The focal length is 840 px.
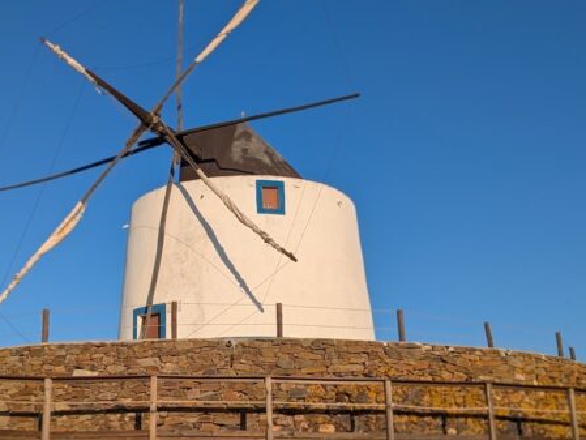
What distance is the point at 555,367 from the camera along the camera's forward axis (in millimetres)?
18082

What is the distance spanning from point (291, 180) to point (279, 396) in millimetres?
6825

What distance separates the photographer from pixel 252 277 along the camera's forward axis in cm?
1920

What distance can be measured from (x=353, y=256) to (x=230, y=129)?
477 centimetres

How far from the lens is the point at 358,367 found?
16039 mm

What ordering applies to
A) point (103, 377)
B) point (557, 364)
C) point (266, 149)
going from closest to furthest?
1. point (103, 377)
2. point (557, 364)
3. point (266, 149)

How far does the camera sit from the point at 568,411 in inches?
633

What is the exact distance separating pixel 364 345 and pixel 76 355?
18.2 feet

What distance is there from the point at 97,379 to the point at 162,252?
6343 mm

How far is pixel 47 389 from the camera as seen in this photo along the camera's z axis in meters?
13.6

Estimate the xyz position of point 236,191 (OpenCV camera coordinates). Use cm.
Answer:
(-135, -69, 2019)

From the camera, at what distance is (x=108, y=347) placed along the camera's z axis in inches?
628

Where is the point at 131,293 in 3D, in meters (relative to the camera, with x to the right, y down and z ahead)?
(-3.93, 1.78, 20.28)

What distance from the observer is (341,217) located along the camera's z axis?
21192 mm

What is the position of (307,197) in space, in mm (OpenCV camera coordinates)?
(344, -538, 20551)

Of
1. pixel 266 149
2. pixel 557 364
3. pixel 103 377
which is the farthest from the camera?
pixel 266 149

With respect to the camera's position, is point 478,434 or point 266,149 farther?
point 266,149

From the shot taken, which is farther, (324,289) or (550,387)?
(324,289)

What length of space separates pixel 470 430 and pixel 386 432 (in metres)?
2.42

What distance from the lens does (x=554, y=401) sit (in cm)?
1710

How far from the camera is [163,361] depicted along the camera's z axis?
1577 cm

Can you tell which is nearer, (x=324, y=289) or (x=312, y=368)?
(x=312, y=368)

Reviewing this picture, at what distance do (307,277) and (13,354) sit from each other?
22.4 feet
